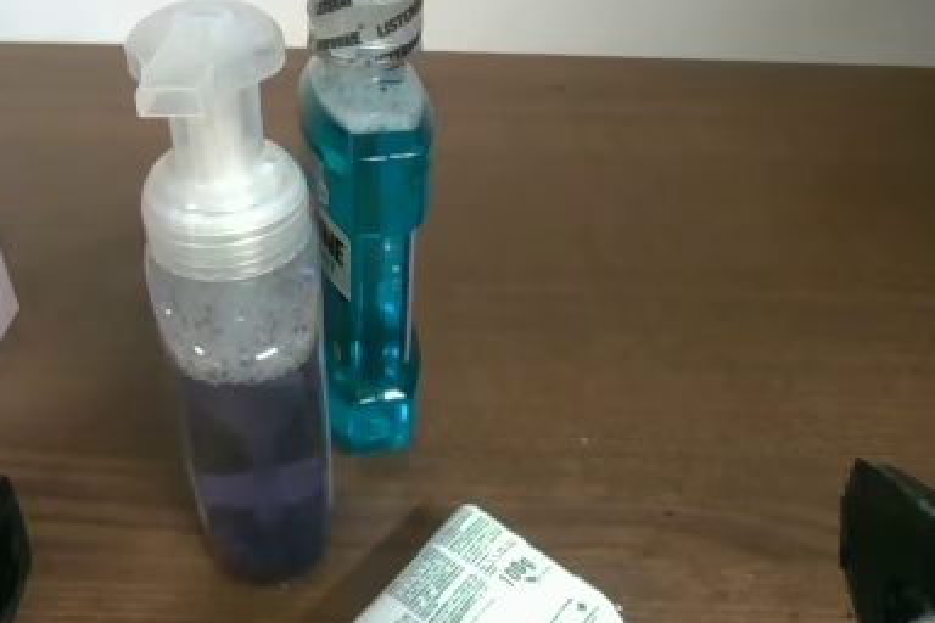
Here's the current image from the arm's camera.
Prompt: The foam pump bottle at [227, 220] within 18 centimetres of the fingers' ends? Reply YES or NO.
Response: YES

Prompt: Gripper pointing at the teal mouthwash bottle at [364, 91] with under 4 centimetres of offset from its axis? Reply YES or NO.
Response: YES

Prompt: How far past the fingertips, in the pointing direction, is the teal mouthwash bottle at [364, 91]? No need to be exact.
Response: 14 centimetres

